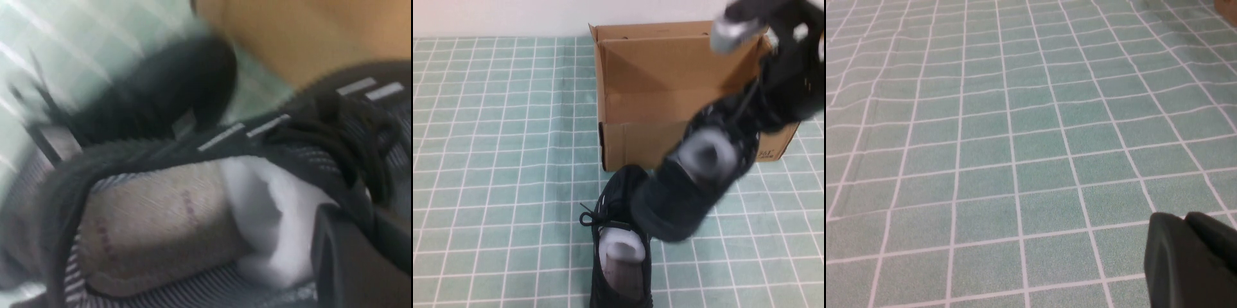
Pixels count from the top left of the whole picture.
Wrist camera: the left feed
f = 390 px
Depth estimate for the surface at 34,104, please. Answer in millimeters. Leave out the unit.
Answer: 509
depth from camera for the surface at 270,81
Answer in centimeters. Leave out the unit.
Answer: 49.5
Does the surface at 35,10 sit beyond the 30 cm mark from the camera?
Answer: yes
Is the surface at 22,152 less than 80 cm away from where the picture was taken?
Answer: yes
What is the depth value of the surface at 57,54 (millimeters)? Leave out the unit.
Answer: 535
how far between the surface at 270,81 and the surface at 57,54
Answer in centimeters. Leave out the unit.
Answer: 29.0
